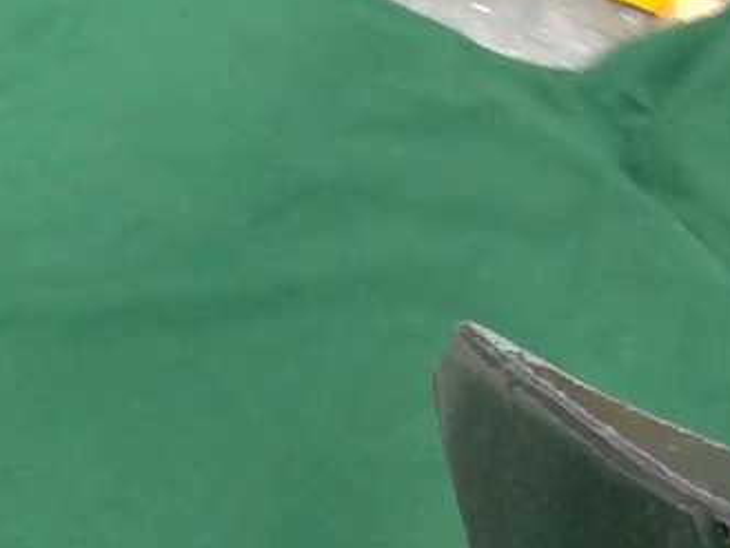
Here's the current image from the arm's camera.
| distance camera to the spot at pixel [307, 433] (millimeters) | 344 |
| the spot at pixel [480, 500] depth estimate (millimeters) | 136 |
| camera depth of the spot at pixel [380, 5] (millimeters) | 417 |
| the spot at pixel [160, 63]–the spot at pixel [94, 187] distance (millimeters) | 63 |
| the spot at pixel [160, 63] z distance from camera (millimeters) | 386 |
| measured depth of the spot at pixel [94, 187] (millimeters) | 360 |
